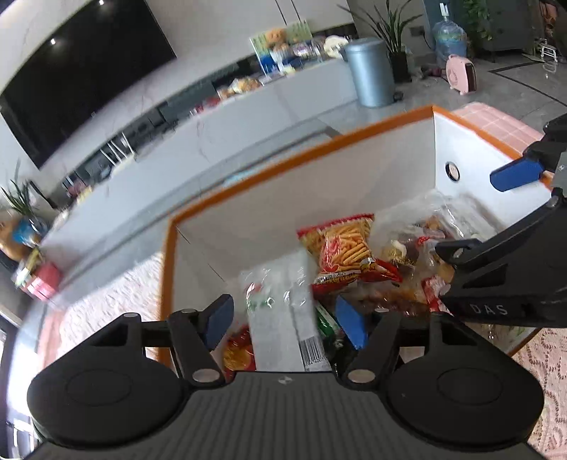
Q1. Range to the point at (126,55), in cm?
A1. approx. 101.3 cm

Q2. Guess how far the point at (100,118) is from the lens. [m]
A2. approx. 1.247 m

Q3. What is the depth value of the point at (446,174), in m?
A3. approx. 0.258 m

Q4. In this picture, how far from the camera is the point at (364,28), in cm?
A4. approx. 136.6 cm

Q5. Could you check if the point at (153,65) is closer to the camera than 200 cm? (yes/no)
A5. yes

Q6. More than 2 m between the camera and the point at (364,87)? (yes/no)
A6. no

